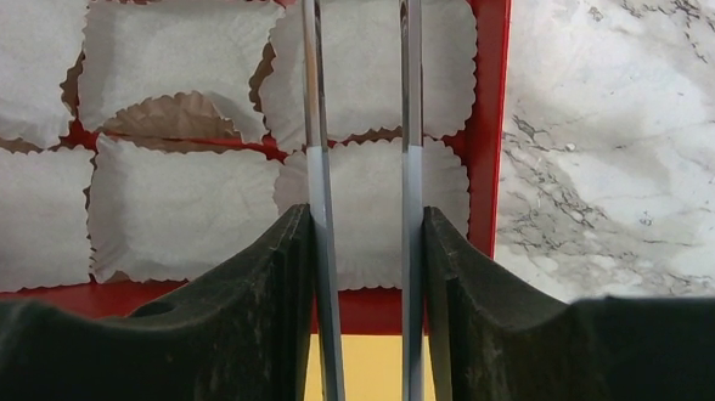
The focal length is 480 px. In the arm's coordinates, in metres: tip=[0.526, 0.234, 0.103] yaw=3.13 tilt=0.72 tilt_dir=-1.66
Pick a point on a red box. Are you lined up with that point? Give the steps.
Red box: pixel (371, 309)
Where the gripper would land, going straight down: (365, 172)
Offset right in the image ≈ 0.001 m
Offset up in the image ≈ -0.050 m
Image right, in the arm's axes = (cos(yaw), sin(yaw)) = (cos(3.13), sin(3.13)) = (-1.000, 0.012)
Image up, in the arm's axes = (-sin(yaw), cos(yaw)) = (-0.012, -1.000)
Move = offset right × image right + offset up × image up = 0.001 × (-1.000, 0.012) + (-0.050) × (-0.012, -1.000) = (0.000, 0.050) m
Goal = tip + move = (0.526, 0.234) + (0.000, 0.050) = (0.526, 0.284) m
Distance to move = √(0.000² + 0.050²) = 0.050 m
Lined up (within 0.02 m)? 0.050 ≥ 0.02, so no
